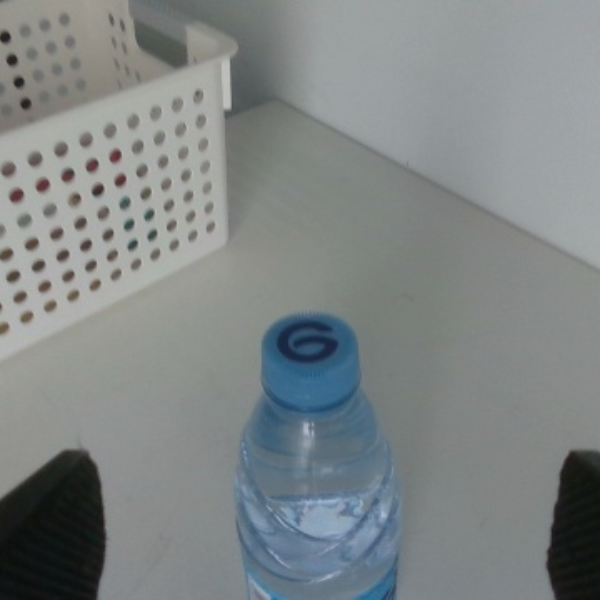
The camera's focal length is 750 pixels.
The bottle located at (315,459) lies roughly 119 mm from the fingertips.
